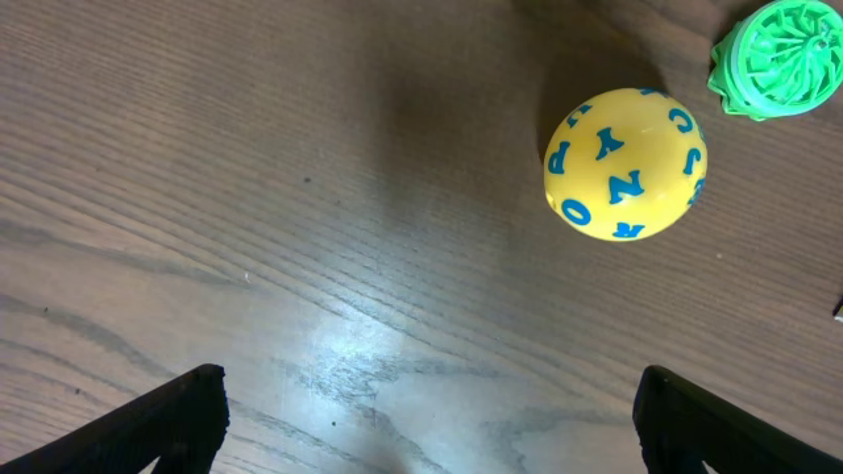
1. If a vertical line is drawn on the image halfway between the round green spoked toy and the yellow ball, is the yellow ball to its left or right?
Left.
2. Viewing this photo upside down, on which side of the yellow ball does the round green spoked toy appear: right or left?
Left.
